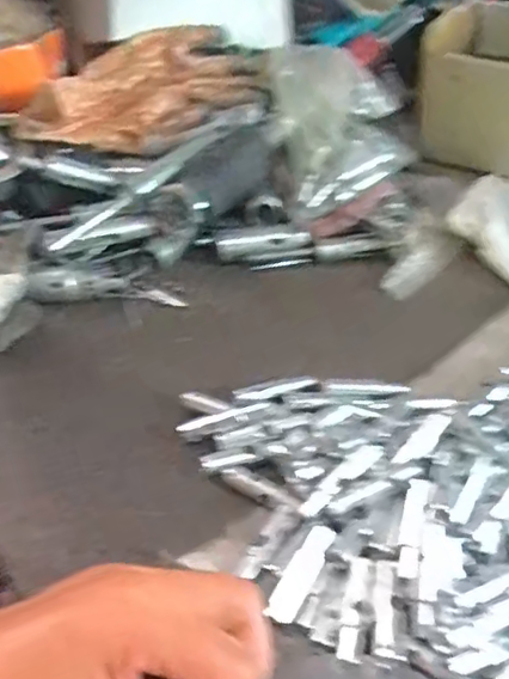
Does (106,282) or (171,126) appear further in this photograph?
(171,126)

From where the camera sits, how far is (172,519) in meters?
0.36

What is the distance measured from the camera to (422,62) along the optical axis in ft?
2.17

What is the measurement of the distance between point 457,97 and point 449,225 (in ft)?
0.49

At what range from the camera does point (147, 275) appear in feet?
1.70

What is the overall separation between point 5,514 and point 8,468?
30mm

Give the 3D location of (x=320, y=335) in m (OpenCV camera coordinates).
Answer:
(0.046, -0.003, 0.480)

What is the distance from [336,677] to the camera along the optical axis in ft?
0.96

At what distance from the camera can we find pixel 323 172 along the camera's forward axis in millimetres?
541

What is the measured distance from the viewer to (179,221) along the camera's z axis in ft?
1.67

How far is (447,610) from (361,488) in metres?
0.07

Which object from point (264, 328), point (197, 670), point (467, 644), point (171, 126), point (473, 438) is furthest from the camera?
point (171, 126)

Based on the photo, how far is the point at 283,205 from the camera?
1.775 ft

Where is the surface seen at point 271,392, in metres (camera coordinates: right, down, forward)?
(0.011, 0.033, 0.427)

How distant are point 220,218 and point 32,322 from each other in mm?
171

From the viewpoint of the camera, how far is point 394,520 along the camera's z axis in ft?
1.13

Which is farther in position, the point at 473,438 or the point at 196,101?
the point at 196,101

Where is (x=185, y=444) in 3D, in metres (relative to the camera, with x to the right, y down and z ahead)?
(-0.040, 0.061, 0.398)

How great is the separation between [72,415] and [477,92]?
454mm

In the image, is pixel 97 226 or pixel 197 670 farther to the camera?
pixel 97 226

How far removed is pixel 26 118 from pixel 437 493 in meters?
0.39

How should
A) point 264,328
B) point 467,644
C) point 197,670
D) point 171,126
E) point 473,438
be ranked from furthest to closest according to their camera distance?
point 171,126 > point 264,328 > point 473,438 > point 467,644 > point 197,670

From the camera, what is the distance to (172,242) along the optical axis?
523mm
